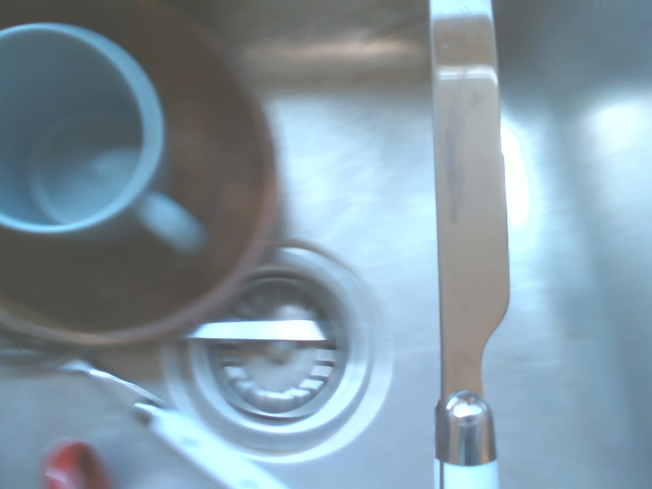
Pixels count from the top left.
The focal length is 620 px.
- What depth does the camera see the drain at (273, 368) at, in centimetres?
- 35 centimeters from the camera.
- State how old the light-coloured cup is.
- Can't tell from the photo.
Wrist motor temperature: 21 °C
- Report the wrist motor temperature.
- 21 °C
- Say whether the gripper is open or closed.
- I can't tell, because no gripper fingers are clearly visible in the photo.
- i need the depth for pixel (328, 177)
Give it in centimetres.
- 36 centimeters or so.
- Report the depth value at pixel (264, 267). Give it in centimetres.
- It's roughly 35 centimeters from the lens.
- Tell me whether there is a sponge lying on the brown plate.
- No, there isn't.
